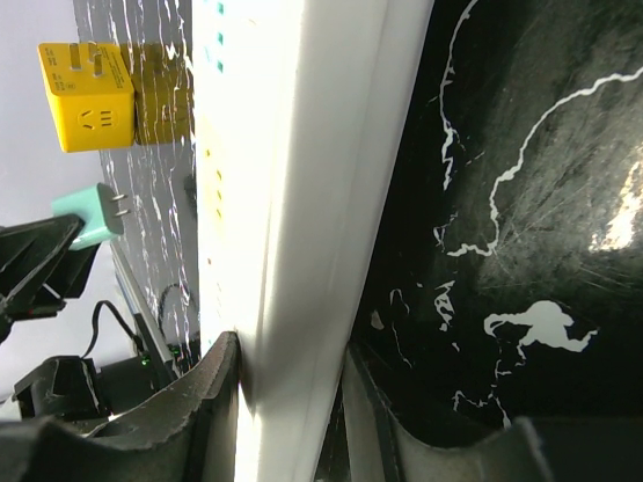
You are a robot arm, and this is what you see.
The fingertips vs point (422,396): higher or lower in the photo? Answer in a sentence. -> The fingertips are higher in the photo.
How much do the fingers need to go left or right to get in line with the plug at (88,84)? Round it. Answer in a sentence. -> For the fingers to line up with the plug at (88,84), the hand should shift 16 cm left.
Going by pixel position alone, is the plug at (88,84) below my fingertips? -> No.
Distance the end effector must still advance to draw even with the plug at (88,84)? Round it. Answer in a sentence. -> Only counting the approach direction, the plug at (88,84) is forward of the fingertip plane by 26 cm.
